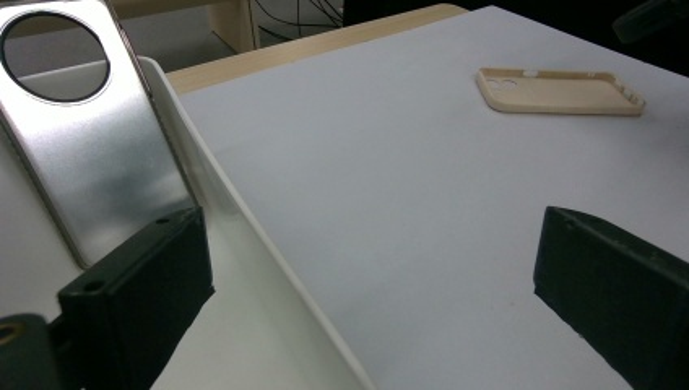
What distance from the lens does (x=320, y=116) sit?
1.171 feet

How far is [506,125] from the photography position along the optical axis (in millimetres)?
360

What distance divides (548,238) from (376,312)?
0.472ft

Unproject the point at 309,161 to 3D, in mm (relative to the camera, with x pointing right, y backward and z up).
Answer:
(-30, -308, 30)

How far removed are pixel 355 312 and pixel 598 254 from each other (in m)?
0.16

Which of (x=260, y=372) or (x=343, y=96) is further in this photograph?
(x=343, y=96)

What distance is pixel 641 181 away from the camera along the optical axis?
310 millimetres

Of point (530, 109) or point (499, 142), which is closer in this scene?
point (499, 142)

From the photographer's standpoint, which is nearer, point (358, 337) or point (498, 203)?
point (358, 337)

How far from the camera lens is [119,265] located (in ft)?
0.22

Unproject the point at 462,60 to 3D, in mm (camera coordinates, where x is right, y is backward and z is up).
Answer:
(154, -456, 175)

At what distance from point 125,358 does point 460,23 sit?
609 millimetres

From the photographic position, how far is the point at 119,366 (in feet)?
0.20

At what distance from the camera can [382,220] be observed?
266 mm

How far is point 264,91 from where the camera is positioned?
1.264 ft

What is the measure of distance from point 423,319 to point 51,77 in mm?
270

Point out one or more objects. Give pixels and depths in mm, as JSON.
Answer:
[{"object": "phone case", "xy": [561, 91], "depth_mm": 407}]

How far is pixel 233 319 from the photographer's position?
0.686 ft
